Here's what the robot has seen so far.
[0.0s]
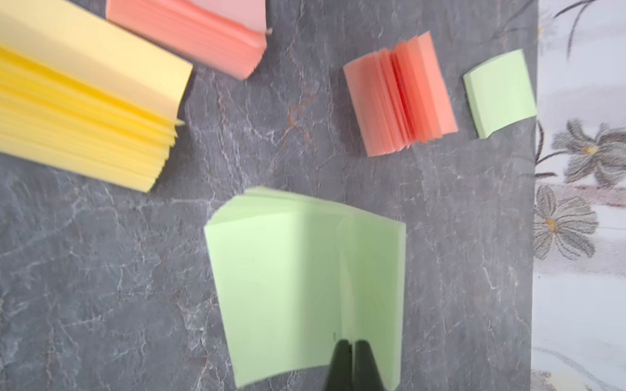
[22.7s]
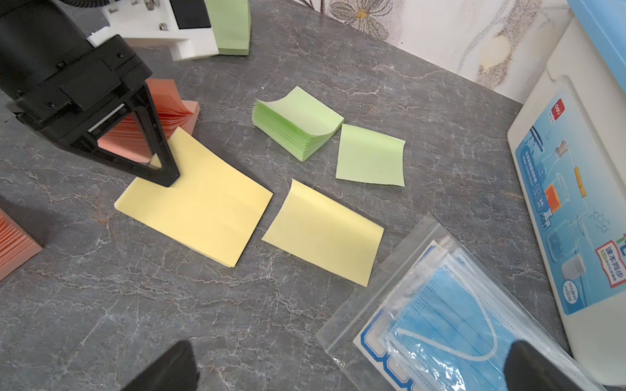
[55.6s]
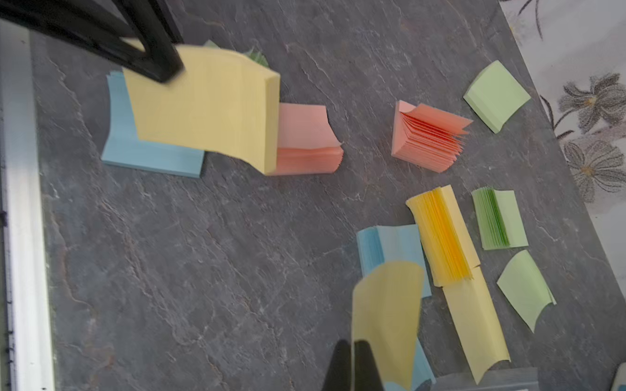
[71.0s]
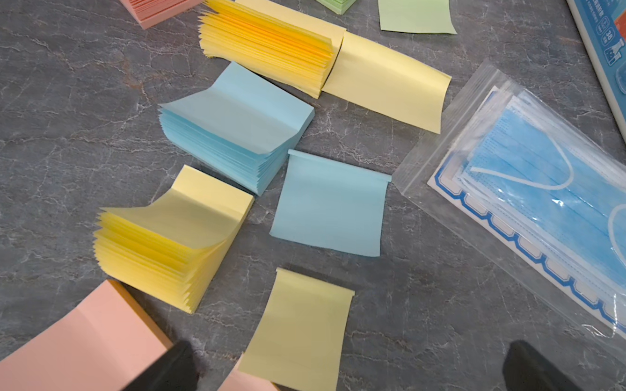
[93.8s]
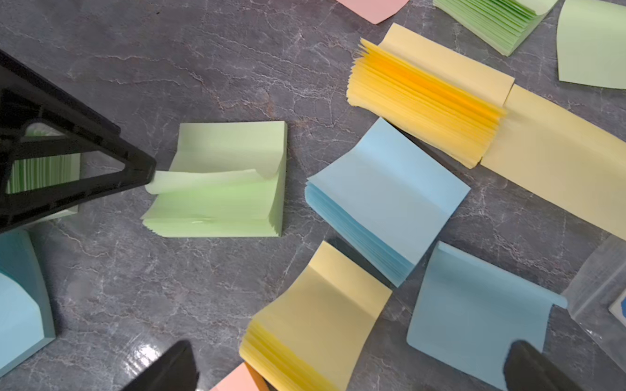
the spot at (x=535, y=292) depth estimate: 18.2 centimeters
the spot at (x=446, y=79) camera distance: 23.3 centimeters
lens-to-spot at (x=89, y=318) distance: 23.1 centimeters
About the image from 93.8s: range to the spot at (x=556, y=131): 20.8 centimeters
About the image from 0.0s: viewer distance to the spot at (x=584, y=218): 40.4 centimeters
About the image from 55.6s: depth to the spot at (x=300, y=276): 33.3 centimeters
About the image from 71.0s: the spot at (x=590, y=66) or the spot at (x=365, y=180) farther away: The spot at (x=590, y=66)
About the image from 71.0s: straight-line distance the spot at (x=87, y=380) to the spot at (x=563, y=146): 36.9 centimeters
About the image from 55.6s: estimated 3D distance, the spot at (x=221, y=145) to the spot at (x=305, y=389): 23.2 centimeters
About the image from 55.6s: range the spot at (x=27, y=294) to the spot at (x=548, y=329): 57.2 centimeters
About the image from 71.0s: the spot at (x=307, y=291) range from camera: 21.5 centimeters
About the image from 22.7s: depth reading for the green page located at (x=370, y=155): 37.2 centimeters
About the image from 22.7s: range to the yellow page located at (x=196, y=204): 31.0 centimeters
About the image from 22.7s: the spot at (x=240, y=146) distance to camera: 37.3 centimeters
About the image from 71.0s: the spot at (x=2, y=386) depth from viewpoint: 18.6 centimeters
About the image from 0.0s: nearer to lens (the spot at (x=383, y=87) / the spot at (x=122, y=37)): The spot at (x=122, y=37)
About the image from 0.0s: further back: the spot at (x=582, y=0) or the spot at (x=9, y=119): The spot at (x=582, y=0)
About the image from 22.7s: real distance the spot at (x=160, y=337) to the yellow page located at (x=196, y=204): 10.6 centimeters
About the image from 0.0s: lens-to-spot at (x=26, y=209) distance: 17.3 centimeters
